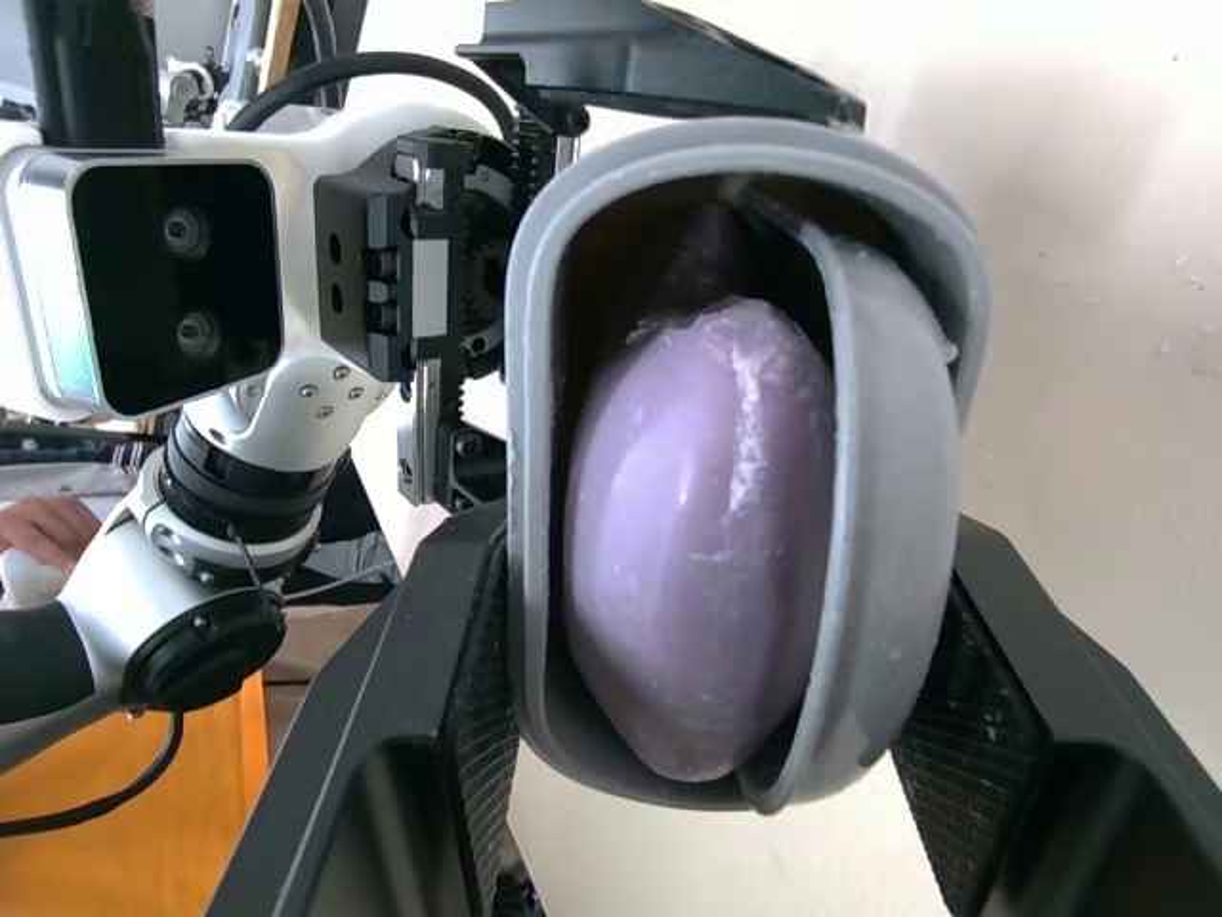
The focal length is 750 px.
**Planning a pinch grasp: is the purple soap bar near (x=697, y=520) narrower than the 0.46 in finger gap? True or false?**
false

